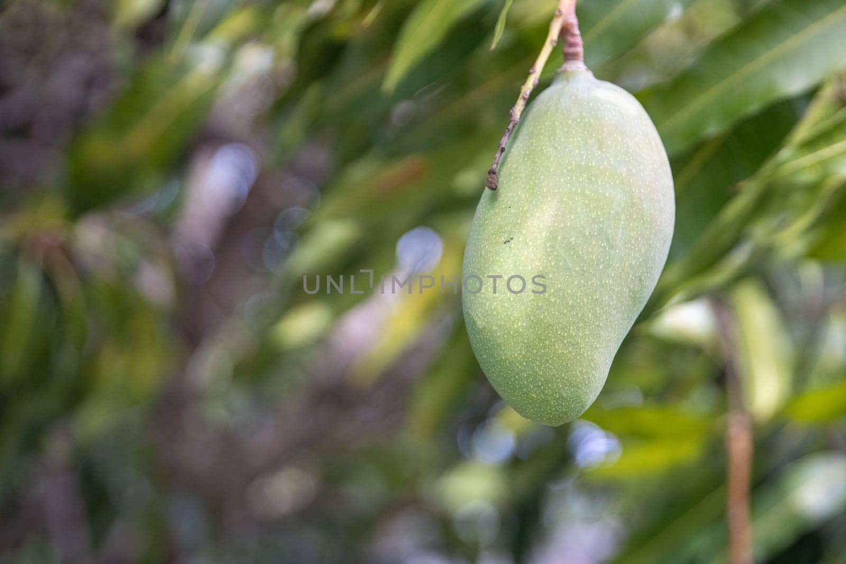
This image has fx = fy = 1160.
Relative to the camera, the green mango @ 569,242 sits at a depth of 358 millimeters.
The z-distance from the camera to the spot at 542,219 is 359 millimeters.
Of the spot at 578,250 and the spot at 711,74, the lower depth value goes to the spot at 578,250.
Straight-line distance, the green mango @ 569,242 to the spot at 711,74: 156 millimeters.
